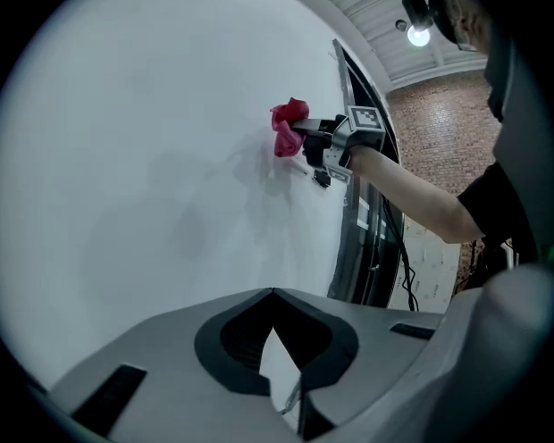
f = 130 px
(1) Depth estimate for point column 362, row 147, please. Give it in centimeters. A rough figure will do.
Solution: Approx. 20 centimeters
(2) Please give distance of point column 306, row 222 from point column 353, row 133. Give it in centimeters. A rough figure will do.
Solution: Approx. 25 centimeters
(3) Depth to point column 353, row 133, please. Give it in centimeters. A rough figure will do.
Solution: Approx. 19 centimeters
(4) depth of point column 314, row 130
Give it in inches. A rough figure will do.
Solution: Approx. 9 inches
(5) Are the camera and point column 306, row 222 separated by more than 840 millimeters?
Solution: No
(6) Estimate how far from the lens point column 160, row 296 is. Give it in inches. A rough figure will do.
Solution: Approx. 7 inches
